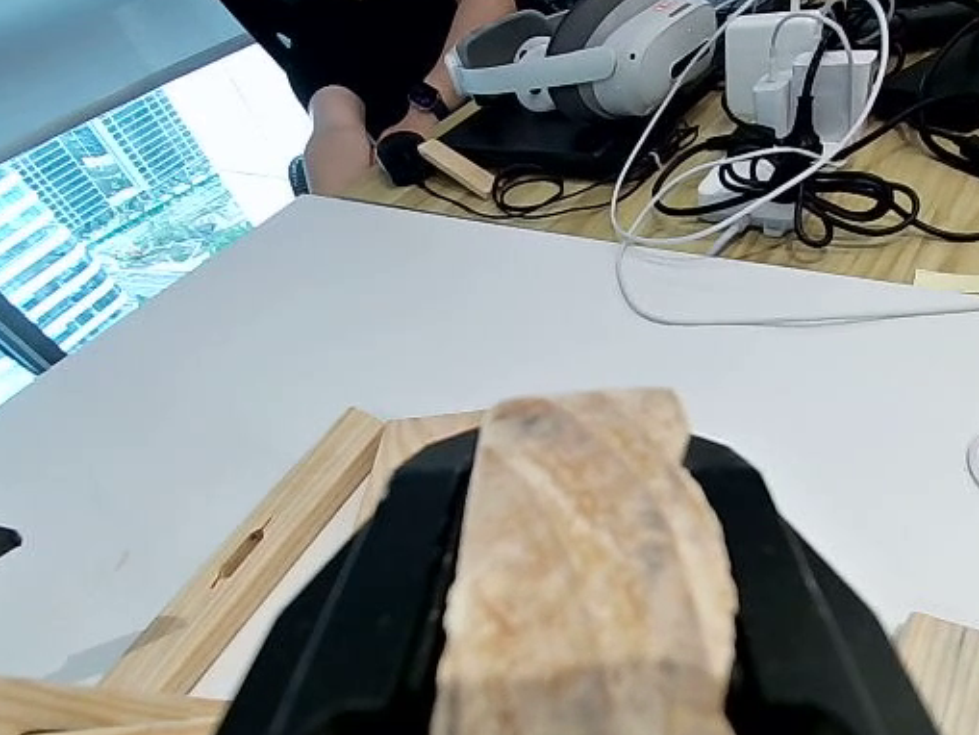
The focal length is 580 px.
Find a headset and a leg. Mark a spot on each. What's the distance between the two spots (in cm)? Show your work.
Headset: pixel (599, 62), depth ≈ 51.6 cm
Leg: pixel (337, 135), depth ≈ 77.8 cm
Gap across the image ≈ 34.1 cm
Depth gap = 77.8 − 51.6 = 26.2 cm
Distance = √(gap across the image² + depth gap²) = √(34.1² + 26.2²) = 43.0 cm
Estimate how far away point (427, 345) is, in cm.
39.2
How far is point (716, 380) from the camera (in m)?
0.315
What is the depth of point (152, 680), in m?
0.276
